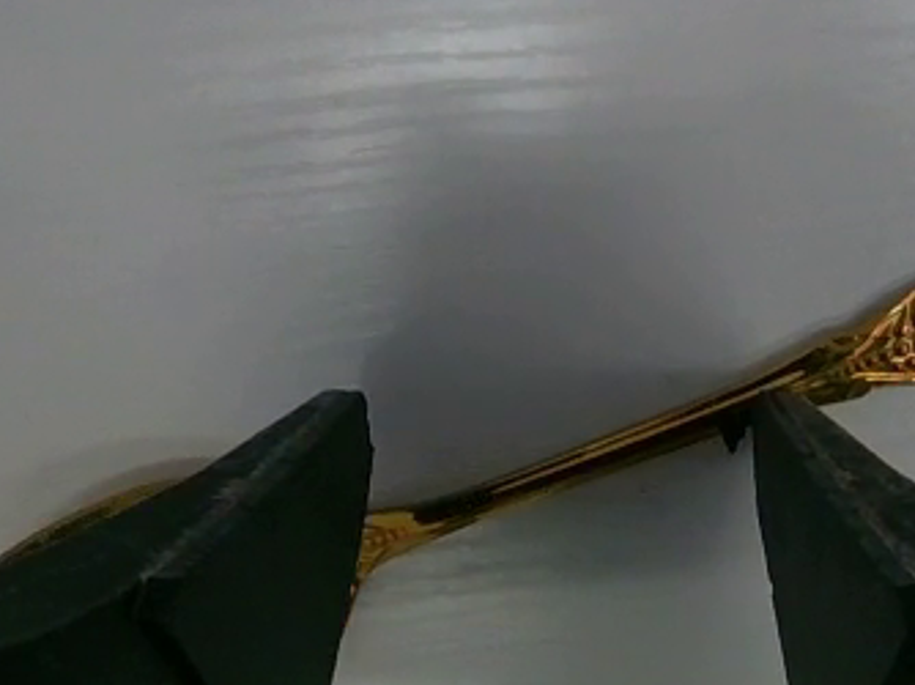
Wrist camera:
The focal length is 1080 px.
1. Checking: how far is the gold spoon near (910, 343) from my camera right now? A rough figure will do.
Its depth is about 6 inches.
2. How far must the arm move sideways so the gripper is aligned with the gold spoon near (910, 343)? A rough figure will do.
Estimate: 2 inches right.
